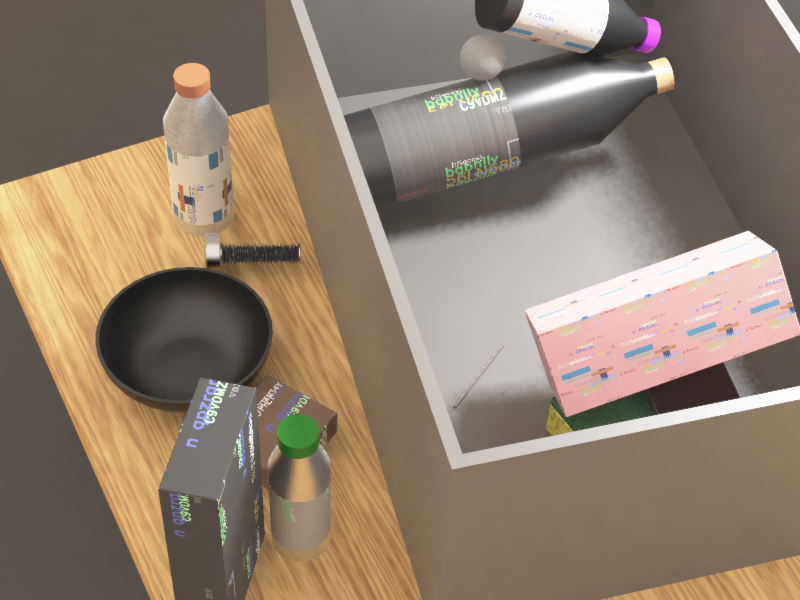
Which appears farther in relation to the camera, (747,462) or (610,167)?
(610,167)

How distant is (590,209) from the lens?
1.421 meters

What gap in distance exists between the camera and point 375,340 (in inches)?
45.34

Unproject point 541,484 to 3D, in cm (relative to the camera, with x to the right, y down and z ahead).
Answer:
(9.3, 12.2, 100.6)

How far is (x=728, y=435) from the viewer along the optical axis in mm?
1022

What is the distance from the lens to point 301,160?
1.359 m

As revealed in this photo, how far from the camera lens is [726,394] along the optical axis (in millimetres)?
1221

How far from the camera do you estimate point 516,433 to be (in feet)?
4.103

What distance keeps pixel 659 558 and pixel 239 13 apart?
213.6 cm

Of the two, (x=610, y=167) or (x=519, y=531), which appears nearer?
(x=519, y=531)

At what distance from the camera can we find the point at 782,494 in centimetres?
110.5

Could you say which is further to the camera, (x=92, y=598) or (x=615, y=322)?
(x=92, y=598)

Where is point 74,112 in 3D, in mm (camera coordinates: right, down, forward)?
(-609, -351, 2851)

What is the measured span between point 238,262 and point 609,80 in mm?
364

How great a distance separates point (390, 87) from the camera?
59.70 inches

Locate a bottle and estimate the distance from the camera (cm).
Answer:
(571,24), 130.0 cm

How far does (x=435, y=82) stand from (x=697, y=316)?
471 mm

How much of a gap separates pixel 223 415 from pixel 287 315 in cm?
31.2
